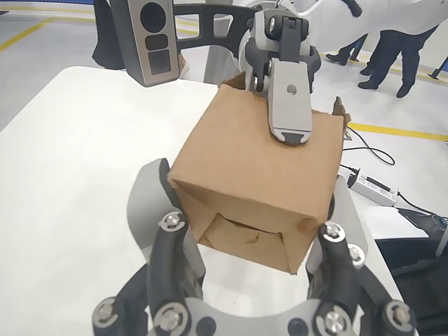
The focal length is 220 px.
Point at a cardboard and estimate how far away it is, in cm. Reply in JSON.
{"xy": [255, 198], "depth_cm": 9.4}
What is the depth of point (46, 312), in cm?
18.7
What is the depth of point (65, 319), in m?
0.19
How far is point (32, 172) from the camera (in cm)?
28.2
